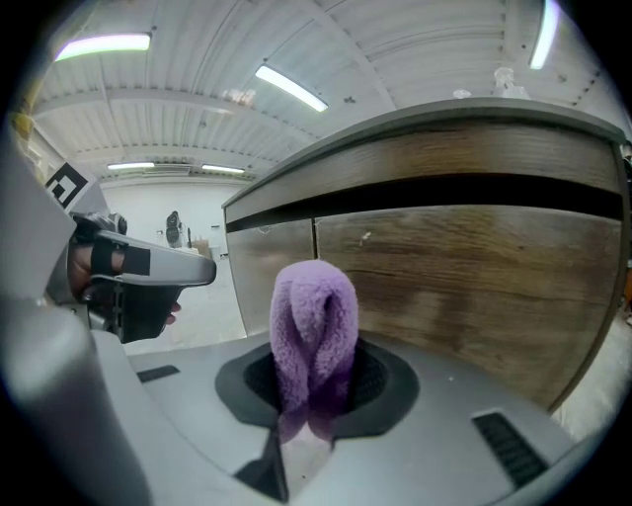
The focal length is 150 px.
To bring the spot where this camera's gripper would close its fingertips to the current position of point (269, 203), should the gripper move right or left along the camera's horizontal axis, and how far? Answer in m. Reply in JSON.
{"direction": "left", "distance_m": 0.083}

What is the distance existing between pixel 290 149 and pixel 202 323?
426.4cm

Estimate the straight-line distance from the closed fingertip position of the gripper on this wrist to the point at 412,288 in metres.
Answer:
0.103

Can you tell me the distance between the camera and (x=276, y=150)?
3.518 m

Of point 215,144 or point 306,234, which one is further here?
point 215,144

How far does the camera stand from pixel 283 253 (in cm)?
25.5

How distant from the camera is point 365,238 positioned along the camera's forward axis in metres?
0.156

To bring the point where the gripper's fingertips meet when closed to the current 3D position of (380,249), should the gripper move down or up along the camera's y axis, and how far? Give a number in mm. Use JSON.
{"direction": "up", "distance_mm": 56}

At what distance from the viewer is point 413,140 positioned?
0.102 m

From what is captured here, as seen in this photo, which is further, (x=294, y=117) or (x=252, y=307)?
(x=294, y=117)

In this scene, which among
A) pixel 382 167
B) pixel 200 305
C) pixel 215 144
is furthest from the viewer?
pixel 215 144

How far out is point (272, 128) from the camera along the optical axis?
2.356 meters

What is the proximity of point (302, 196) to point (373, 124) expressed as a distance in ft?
0.404

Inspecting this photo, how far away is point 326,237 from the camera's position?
191 mm

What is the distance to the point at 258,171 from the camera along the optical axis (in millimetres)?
4197

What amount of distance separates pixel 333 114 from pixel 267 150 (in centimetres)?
202.3

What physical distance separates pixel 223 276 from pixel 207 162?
3.087 metres

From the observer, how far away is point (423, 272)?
122mm

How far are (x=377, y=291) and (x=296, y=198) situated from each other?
6.43 inches

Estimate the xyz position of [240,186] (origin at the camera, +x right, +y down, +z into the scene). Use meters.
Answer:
(-2.819, -2.390, 4.746)

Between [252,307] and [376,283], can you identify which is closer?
[376,283]

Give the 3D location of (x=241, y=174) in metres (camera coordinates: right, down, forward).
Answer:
(-2.586, -2.617, 4.323)

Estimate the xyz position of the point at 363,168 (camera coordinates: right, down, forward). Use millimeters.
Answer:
(46, -87, 138)

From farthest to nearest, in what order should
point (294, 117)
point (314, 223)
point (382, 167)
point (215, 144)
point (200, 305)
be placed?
point (215, 144) → point (294, 117) → point (200, 305) → point (314, 223) → point (382, 167)

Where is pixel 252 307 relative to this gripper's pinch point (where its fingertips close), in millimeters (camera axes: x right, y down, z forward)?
(-187, 108, 293)

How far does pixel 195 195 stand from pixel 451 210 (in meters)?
5.635

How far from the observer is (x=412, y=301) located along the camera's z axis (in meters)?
0.131
